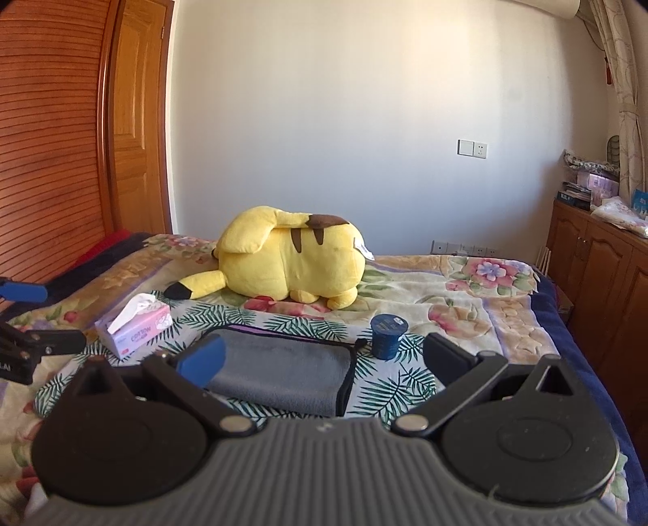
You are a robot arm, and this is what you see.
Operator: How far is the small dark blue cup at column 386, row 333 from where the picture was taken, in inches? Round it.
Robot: 20
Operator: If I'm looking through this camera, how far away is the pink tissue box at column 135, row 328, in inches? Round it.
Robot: 19
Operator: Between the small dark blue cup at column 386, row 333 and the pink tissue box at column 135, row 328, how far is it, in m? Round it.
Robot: 0.47
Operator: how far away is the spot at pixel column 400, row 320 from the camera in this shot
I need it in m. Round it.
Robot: 0.53
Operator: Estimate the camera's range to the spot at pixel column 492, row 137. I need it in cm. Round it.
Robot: 136
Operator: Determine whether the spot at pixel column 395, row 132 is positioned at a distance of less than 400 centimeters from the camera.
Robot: Yes.
